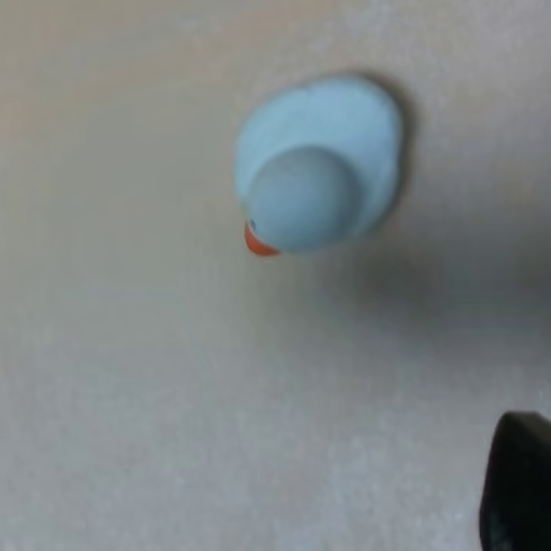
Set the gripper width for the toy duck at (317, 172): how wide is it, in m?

0.046 meters

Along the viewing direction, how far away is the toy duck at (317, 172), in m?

0.224 meters

